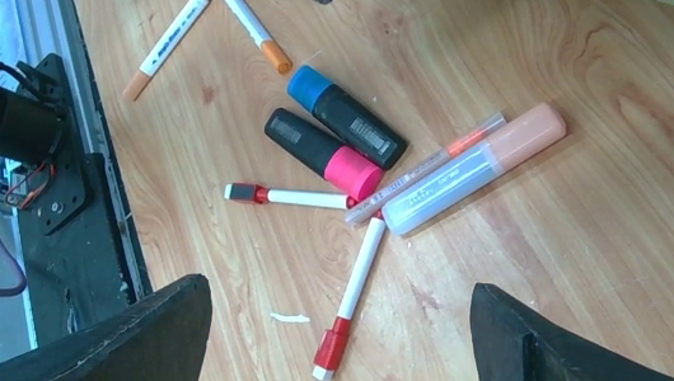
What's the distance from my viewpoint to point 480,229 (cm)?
Roughly 32.0 cm.
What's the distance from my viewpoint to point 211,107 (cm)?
Roughly 46.7 cm.
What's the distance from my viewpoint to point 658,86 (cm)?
Roughly 28.9 cm.
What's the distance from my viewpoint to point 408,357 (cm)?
Roughly 32.1 cm.
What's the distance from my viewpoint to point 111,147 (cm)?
Roughly 53.1 cm.
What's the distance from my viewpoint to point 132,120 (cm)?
Roughly 51.7 cm.
